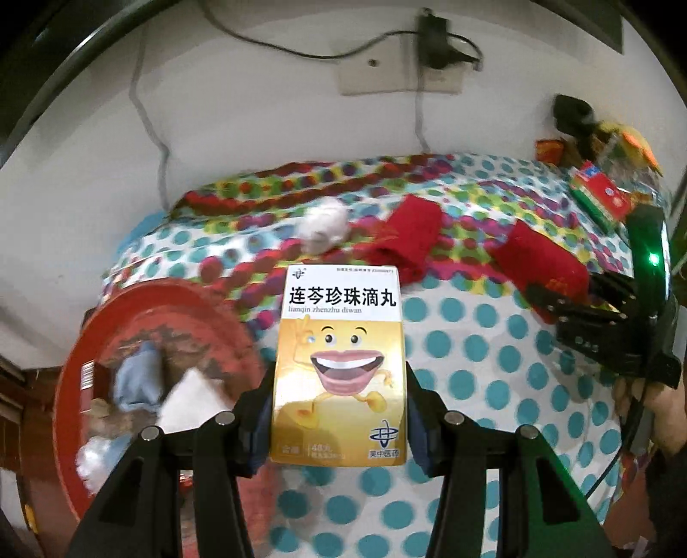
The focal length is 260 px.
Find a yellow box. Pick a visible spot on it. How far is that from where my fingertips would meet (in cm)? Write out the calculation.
Where the fingertips would meet: at (338, 365), depth ≈ 13.1 cm
Yellow box: at (339, 374), depth ≈ 9.6 cm
Forward = object depth − fingertip depth = 9.6 − 13.1 = -3.5 cm
Right of the fingertips ≈ 0.1 cm
Down from the fingertips ≈ -0.5 cm
Straight-line distance = √(forward² + right² + down²) = √((-3.5)² + 0.1² + (-0.5)²) = 3.5 cm
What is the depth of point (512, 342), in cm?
19.5
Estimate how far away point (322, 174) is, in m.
0.346
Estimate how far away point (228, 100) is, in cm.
24.2
